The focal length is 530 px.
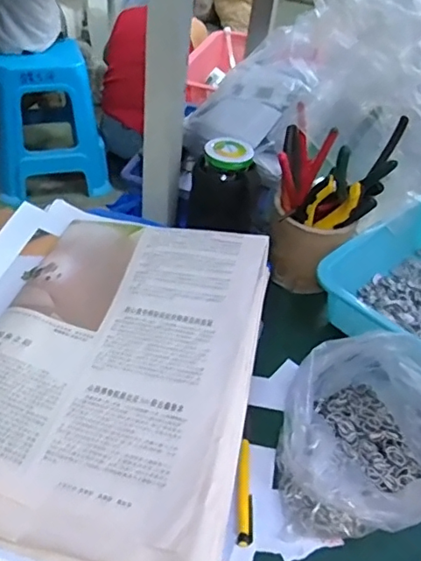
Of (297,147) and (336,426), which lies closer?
(336,426)

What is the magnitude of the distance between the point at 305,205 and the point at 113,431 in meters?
0.321

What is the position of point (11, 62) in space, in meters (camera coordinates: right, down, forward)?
(-0.617, -0.676, 1.634)

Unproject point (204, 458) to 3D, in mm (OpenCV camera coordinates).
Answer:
(-4, 114, 340)

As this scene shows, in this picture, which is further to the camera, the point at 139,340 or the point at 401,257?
the point at 401,257

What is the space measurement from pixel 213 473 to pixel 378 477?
0.175 meters

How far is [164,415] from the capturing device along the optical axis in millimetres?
365

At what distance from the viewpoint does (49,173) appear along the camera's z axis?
1.827 meters

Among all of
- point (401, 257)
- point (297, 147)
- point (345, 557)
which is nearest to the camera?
point (345, 557)

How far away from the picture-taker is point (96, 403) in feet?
1.220

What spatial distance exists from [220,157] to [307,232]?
0.426 feet

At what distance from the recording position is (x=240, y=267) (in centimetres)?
43.9

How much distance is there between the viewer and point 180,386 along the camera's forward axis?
1.247ft

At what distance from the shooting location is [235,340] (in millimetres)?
401

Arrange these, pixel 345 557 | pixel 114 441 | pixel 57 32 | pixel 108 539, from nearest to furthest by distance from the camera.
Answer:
pixel 108 539 → pixel 114 441 → pixel 345 557 → pixel 57 32

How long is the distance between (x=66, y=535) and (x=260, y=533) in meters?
0.169

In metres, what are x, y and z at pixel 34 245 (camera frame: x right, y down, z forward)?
(-0.163, -0.032, 0.488)

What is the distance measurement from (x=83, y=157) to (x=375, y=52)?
122.3cm

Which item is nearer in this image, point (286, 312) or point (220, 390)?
point (220, 390)

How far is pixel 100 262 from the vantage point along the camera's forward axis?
18.10 inches

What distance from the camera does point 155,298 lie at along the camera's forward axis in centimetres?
43.4

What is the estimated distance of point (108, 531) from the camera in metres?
0.312

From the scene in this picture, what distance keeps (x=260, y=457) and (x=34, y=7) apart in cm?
165.1
